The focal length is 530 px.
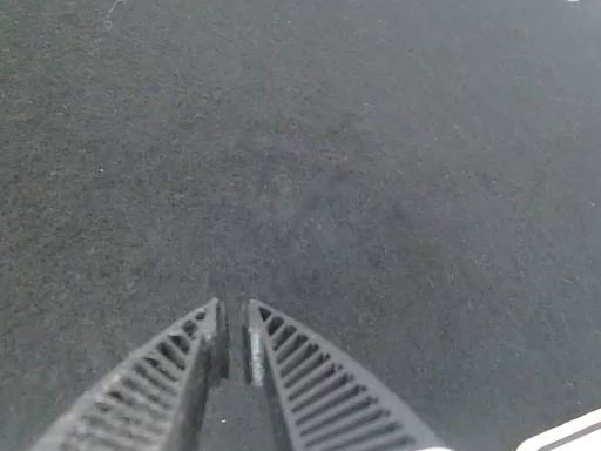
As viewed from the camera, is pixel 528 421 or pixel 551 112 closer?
pixel 528 421

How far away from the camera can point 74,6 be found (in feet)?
0.943

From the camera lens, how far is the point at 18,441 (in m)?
0.186

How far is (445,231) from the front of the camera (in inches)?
10.87

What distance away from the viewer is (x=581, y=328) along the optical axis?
26.8cm

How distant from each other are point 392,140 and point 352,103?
1.21 inches

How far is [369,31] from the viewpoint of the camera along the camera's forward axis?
1.095 feet

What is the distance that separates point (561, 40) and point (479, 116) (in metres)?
0.108

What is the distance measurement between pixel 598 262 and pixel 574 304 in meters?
0.033

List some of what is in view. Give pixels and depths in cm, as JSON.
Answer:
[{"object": "black table cloth", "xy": [308, 130], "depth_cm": 28.6}]

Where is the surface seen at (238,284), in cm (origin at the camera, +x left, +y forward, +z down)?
(2.7, 23.6, 2.6)

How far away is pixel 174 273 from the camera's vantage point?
23.1 centimetres

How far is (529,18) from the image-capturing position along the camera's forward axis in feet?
1.241

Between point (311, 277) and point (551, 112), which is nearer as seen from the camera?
point (311, 277)

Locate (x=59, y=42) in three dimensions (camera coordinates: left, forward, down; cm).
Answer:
(12.6, 27.4, -9.5)

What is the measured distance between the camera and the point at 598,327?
0.890 feet

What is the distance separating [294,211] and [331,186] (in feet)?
0.086
